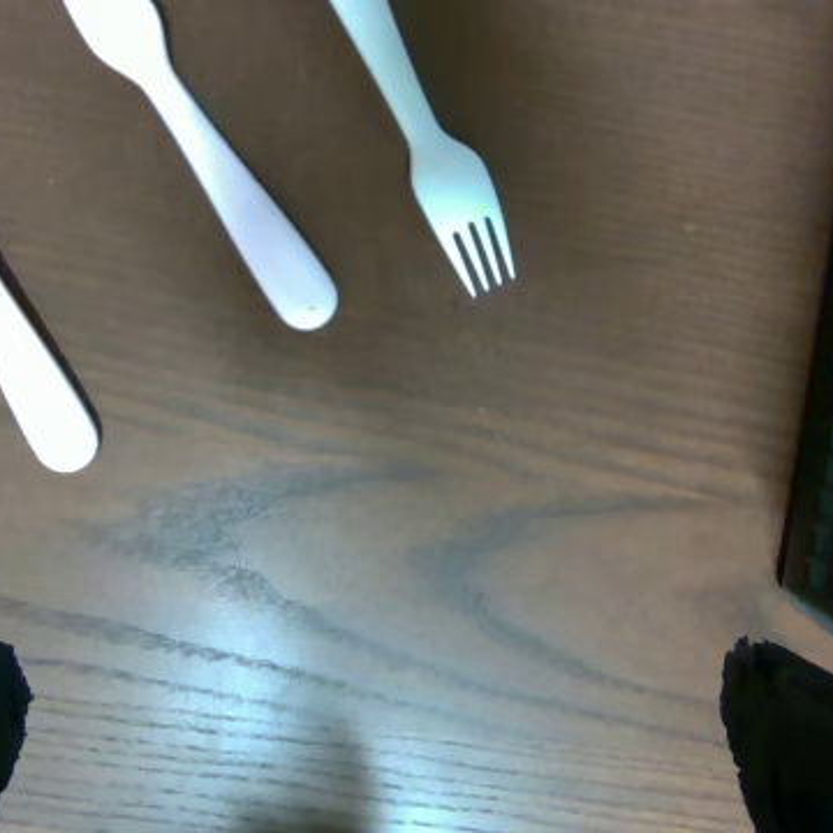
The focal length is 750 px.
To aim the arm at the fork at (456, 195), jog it 31 millimetres right and 27 millimetres up.
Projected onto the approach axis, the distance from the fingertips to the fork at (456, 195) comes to 197 millimetres.
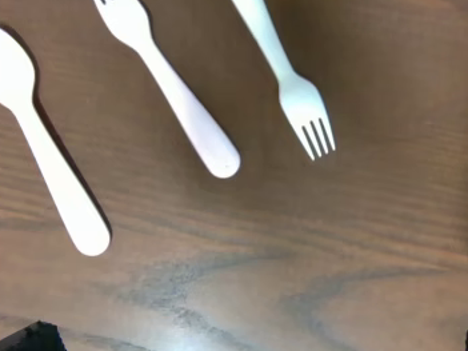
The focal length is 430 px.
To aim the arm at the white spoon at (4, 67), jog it 166 millimetres left and 24 millimetres up.
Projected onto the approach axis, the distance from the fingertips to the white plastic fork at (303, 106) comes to 210 millimetres.
